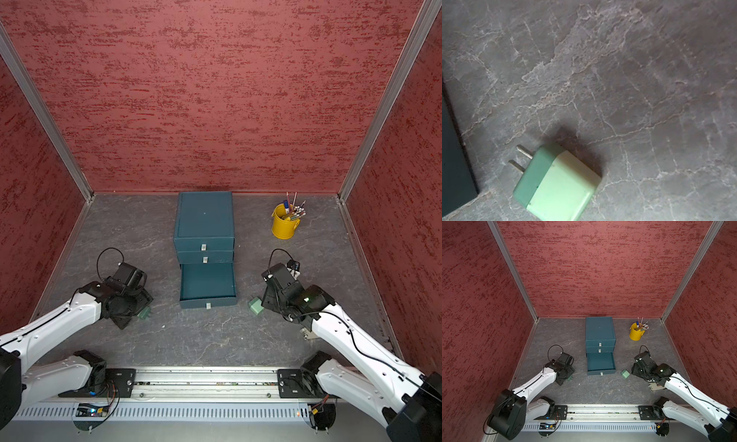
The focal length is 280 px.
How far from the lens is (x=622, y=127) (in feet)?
0.645

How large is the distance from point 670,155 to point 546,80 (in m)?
0.102

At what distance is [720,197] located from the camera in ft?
0.597

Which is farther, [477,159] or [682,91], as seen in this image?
[477,159]

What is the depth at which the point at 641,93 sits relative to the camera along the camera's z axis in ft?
0.635

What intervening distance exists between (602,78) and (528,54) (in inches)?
2.35

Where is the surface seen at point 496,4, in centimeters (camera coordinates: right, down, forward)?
(-7.2, -7.6, 22.0)

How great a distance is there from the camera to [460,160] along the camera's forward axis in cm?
21.6

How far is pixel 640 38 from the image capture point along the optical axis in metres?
0.194

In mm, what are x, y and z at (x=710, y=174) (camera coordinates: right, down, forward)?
(79, 39, 183)

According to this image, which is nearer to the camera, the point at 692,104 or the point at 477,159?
the point at 692,104

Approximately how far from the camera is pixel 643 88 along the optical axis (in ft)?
0.635

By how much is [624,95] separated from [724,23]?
76 millimetres

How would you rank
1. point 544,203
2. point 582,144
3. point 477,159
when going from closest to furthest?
point 544,203
point 582,144
point 477,159

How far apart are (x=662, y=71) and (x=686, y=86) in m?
0.018

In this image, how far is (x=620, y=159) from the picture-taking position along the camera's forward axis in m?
0.197

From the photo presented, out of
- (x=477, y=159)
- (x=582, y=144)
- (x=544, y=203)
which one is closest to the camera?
(x=544, y=203)

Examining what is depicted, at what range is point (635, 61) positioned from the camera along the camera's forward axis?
0.638 ft

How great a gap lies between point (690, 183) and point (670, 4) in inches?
4.39

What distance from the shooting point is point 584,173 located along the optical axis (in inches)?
7.17

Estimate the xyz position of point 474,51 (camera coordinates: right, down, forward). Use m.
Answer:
(-0.091, -0.044, 0.225)

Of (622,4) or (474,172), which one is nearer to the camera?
(622,4)

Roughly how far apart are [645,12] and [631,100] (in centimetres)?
5.7
